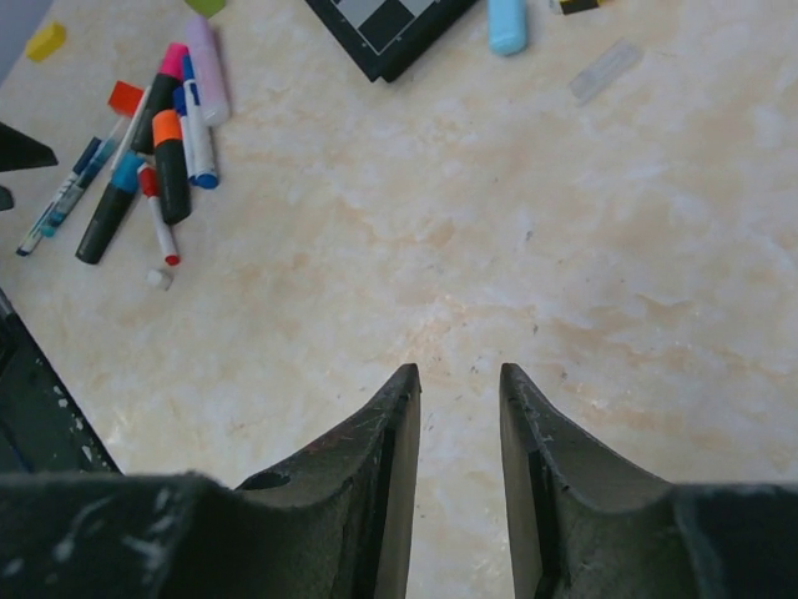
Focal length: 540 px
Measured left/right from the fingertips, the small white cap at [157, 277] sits 249mm left.
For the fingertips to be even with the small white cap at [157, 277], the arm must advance 212mm.
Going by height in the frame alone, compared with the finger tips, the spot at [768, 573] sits lower.
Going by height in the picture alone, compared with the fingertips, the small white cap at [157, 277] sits higher.
